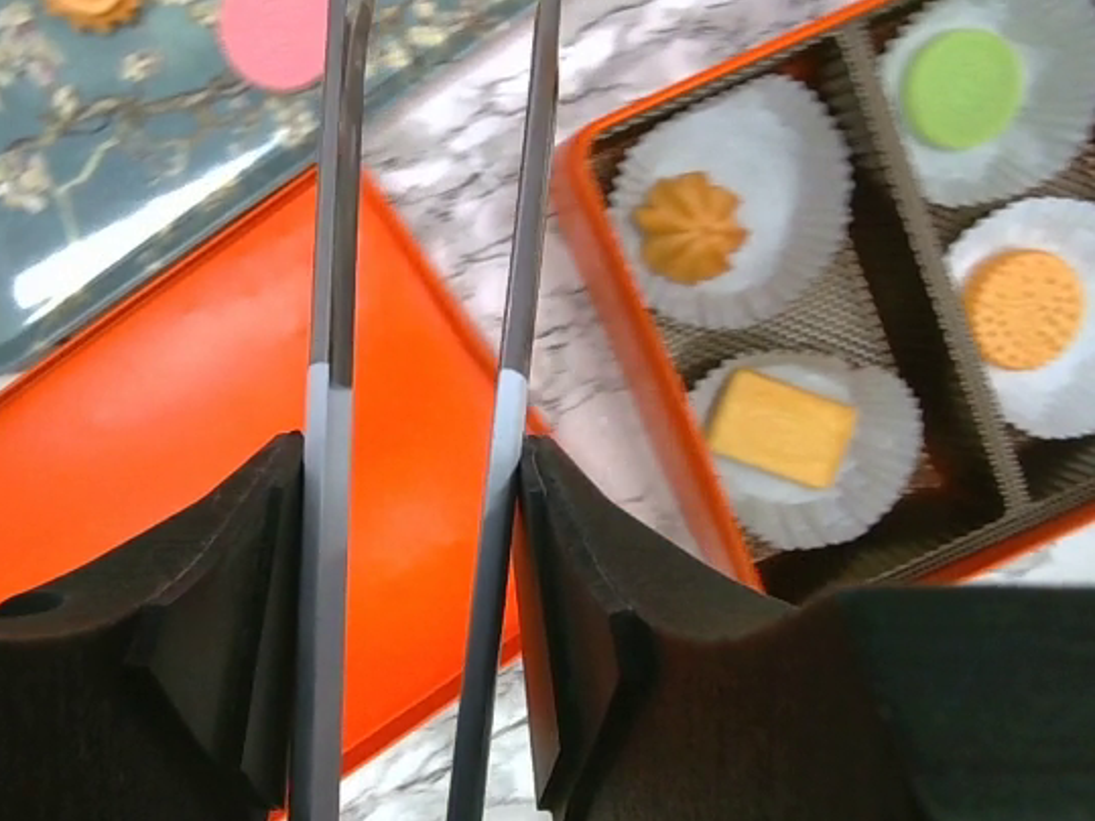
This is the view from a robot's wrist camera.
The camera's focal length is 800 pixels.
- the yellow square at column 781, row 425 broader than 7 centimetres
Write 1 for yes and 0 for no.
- 0
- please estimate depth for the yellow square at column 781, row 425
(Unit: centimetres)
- About 31.1 centimetres
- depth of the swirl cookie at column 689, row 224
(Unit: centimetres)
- About 29.6 centimetres
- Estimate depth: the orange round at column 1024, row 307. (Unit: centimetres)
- About 31.1 centimetres
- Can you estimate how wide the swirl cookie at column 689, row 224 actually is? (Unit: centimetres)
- About 3.9 centimetres
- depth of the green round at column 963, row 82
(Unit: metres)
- About 0.301 metres
